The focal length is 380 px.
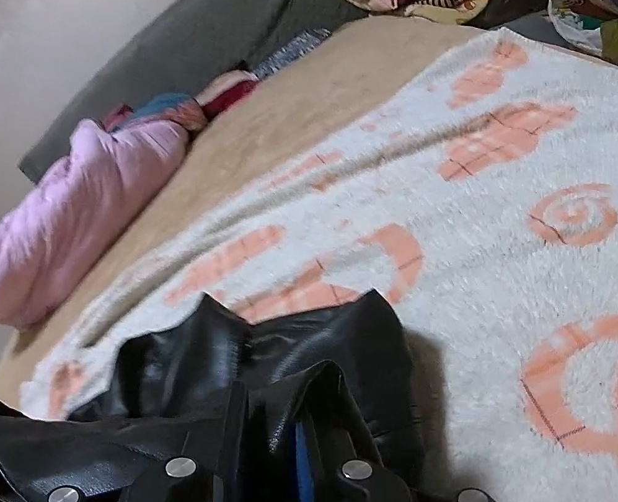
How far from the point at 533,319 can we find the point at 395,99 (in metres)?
0.42

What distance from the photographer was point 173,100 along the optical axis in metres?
1.33

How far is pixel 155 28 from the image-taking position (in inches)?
62.59

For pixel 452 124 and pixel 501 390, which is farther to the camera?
pixel 452 124

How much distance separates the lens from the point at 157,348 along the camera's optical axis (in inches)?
13.29

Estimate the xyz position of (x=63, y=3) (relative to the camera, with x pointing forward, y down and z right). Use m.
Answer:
(1.476, -1.485, -1.307)

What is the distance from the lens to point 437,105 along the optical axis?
424 mm

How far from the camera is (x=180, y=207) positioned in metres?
0.77

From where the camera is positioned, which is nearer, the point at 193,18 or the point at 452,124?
the point at 452,124

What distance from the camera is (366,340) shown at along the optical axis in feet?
0.60

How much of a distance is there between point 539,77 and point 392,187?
0.23 meters

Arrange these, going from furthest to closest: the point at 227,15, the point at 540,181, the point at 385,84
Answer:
the point at 227,15, the point at 385,84, the point at 540,181

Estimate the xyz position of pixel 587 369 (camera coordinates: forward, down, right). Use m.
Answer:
(0.138, 0.049, 0.135)

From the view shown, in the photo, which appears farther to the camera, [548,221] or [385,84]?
[385,84]

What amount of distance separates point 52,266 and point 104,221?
7.91 inches

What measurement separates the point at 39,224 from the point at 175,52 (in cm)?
121.4

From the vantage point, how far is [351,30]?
129.7cm

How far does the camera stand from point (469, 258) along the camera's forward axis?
23.4 centimetres

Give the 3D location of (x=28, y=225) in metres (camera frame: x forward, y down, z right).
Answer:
(0.839, -0.098, -0.765)

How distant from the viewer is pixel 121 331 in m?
0.47

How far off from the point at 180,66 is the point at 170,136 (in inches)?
27.93

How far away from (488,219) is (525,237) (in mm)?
36

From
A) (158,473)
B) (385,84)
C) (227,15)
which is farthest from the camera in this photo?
(227,15)
